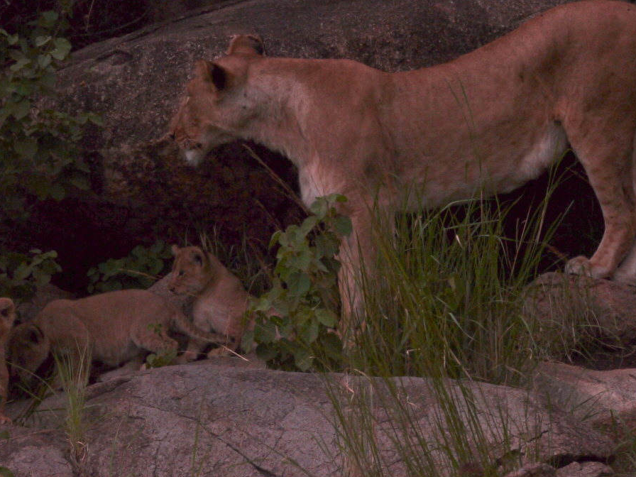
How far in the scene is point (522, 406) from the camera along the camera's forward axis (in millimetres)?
6329

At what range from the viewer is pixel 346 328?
7702 millimetres

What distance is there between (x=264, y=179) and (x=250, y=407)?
4.63 meters

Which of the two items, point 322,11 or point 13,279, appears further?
point 322,11

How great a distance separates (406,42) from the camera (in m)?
11.0

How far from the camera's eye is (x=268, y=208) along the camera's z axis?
11387mm

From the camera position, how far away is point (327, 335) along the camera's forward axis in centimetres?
788

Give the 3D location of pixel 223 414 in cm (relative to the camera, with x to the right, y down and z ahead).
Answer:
(-33, 61, 663)

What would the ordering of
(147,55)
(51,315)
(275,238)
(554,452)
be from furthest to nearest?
(147,55), (51,315), (275,238), (554,452)

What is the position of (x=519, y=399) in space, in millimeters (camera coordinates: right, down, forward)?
(665, 533, 6395)

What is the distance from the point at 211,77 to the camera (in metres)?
9.57

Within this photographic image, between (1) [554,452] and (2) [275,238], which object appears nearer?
(1) [554,452]

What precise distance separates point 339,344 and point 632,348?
2.08m

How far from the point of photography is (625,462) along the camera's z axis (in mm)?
6769

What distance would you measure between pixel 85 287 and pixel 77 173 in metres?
2.52

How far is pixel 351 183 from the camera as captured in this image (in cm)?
935

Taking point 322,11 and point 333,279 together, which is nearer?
point 333,279

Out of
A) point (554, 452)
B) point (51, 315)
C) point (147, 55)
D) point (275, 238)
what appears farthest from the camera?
point (147, 55)

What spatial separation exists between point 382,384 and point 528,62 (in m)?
3.36

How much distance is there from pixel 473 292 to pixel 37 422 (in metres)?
1.85

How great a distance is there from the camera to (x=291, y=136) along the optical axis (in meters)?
9.80

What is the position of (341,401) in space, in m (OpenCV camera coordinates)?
(0.08, 0.54, 6.45)

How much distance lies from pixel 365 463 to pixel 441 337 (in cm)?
117
